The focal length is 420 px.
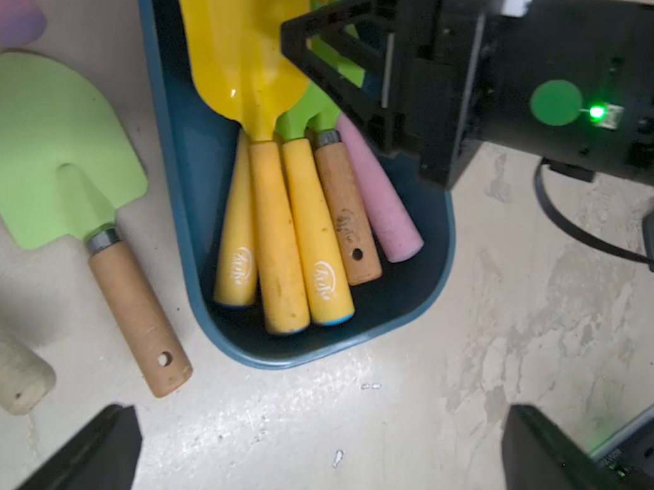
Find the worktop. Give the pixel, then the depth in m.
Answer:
(524, 318), 0.387 m

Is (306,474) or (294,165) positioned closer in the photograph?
(294,165)

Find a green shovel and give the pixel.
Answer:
[51,148]

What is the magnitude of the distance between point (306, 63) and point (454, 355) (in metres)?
0.256

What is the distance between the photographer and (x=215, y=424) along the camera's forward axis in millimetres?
276

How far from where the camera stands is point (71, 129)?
22.7cm

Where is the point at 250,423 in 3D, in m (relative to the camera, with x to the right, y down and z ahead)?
(-0.049, 0.104, 0.286)

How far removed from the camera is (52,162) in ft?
0.737

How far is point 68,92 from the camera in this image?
0.225 metres

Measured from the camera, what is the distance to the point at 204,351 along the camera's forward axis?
0.270 m

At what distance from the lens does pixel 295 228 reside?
0.805 feet

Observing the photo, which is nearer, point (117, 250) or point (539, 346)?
point (117, 250)

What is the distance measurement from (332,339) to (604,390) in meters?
0.346

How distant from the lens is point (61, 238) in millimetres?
233

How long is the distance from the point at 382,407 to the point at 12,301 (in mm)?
243

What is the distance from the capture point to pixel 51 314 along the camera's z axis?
234 mm

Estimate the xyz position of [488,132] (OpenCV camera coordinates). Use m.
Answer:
(0.060, -0.040, 0.155)

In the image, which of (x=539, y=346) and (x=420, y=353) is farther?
(x=539, y=346)

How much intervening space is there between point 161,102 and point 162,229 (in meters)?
0.089
